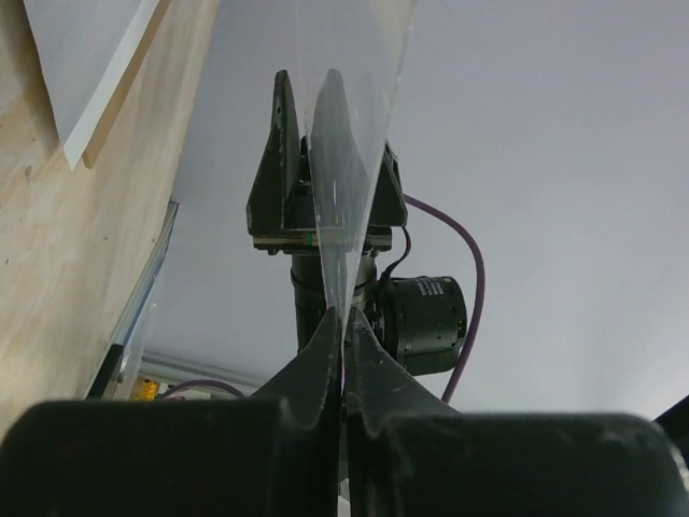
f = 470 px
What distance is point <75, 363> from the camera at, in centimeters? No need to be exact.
29 centimeters
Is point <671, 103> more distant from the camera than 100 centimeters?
no
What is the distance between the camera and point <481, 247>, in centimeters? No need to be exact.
64 centimeters
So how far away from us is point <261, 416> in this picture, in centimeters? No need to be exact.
3 centimeters
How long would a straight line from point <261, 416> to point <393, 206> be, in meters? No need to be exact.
0.22 meters
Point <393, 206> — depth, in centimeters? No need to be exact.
25 centimeters
